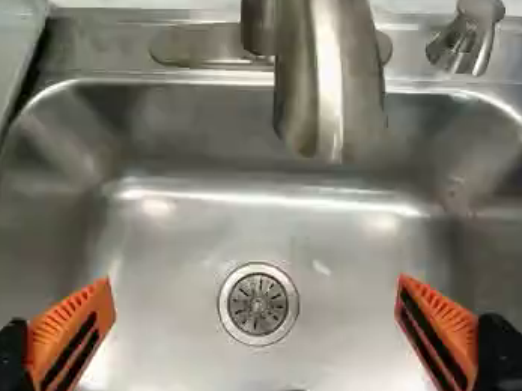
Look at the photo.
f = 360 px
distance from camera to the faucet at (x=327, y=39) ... 14.5cm.
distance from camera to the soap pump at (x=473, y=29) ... 32.1cm.
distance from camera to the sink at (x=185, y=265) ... 52.8cm.
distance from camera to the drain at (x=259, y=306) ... 51.3cm.
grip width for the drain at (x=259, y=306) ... 11.3cm.
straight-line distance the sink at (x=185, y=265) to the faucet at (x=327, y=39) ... 43.4cm.
